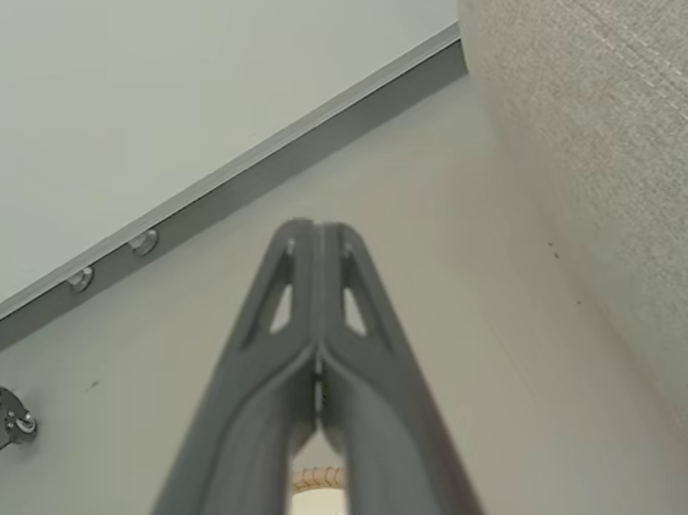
Compared with the point at 546,408, the point at 60,358 is farther from the lens by 13.5 inches.
Of the point at 249,220 and the point at 577,167, the more remote from the camera is the point at 249,220.
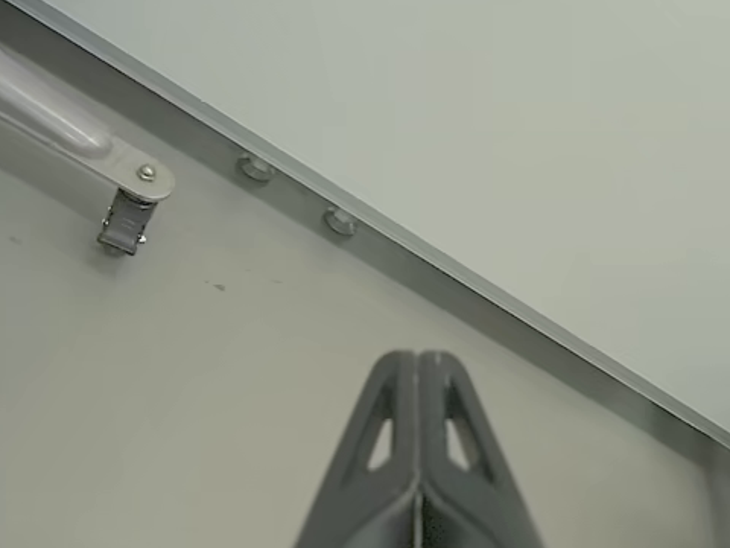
Of the point at 82,87 and the point at 709,75, the more remote from the camera is the point at 82,87.
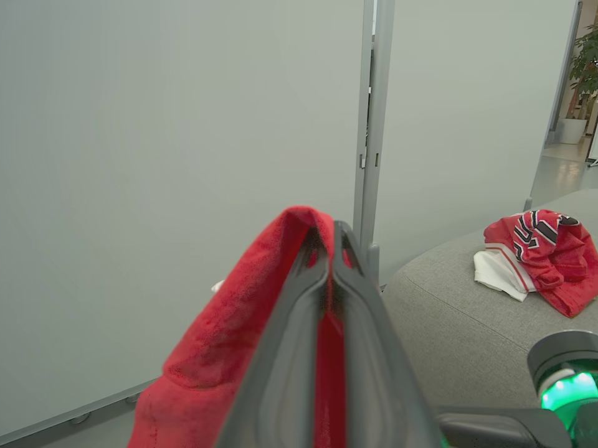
Of the point at 12,311 and the point at 543,261, the more remote from the camera is the point at 12,311.
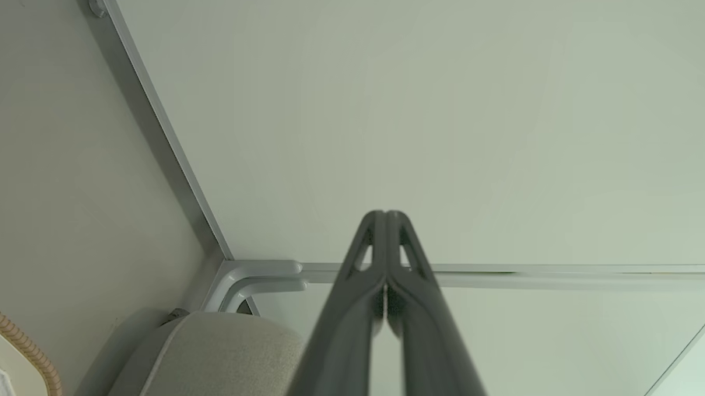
Of the point at 164,293 and the point at 93,229, the more remote from the camera is the point at 164,293.
